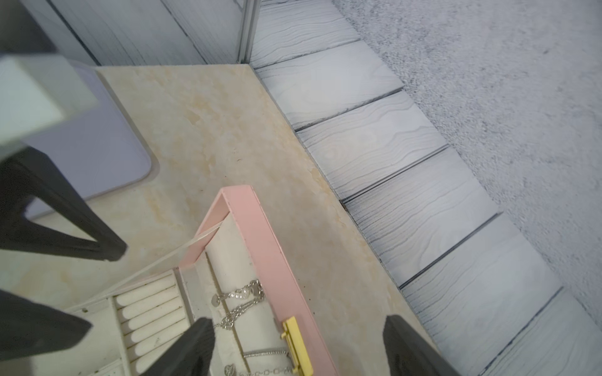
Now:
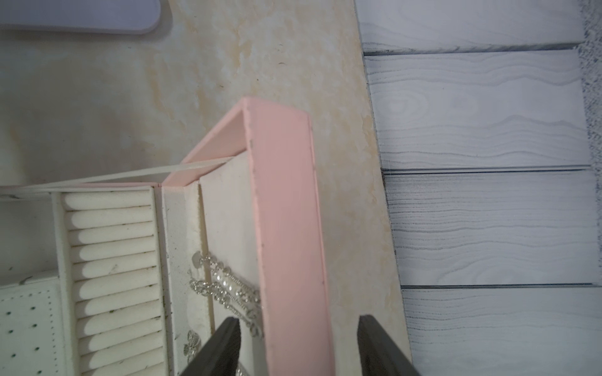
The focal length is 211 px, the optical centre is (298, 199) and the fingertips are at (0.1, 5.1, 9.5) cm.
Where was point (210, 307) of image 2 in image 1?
[236, 336]
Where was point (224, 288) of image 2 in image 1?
[238, 307]
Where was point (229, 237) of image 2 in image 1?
[233, 271]
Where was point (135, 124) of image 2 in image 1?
[147, 238]
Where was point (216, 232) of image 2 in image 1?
[224, 275]
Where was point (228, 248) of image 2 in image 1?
[235, 278]
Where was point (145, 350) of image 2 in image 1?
out of view
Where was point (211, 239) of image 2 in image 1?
[222, 282]
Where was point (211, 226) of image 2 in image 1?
[219, 274]
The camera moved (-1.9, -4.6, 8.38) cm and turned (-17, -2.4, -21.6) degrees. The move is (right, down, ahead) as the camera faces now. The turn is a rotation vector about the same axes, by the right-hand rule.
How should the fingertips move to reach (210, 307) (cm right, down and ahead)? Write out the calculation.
Match in image 1: (236, 336)
Lens distortion: small
Without the rotation = (236, 336) rotated by (17, 2.4, 21.6) degrees = (222, 234)
Shift in y = 234 - 307 = -73 px
Pixels from centre = 234 - 199 = 35 px
Depth = (focal length * move down - pixels from centre * move ahead) / shift = (211 * (-4.6) - 35 * 8.38) / (-73) = (-970.6 - 293.3) / (-73) = -1263.9 / (-73) = 17.3 cm
Right of the camera: about -7.2 cm
Down from the camera: about 8.3 cm
From the fingertips = (right, down, depth) - fingertips = (-7.2, 8.3, 17.3) - (0.1, 5.1, 9.5) = (-7.3, 3.2, 7.8) cm
Between the fingers? no
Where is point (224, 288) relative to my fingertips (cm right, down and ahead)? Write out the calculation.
Match in image 1: (238, 307)
Lens distortion: small
Without the rotation = (238, 307) rotated by (17, 2.4, 21.6) degrees = (231, 213)
Shift in y = 213 - 288 = -75 px
Pixels from centre = 213 - 199 = 14 px
Depth = (focal length * move down - pixels from centre * move ahead) / shift = (211 * (-4.6) - 14 * 8.38) / (-75) = (-970.6 - 117.32) / (-75) = -1087.92 / (-75) = 14.5 cm
Right of the camera: about -5.1 cm
Down from the camera: about 5.7 cm
From the fingertips = (right, down, depth) - fingertips = (-5.1, 5.7, 14.5) - (0.1, 5.1, 9.5) = (-5.2, 0.6, 5.0) cm
Between the fingers? no
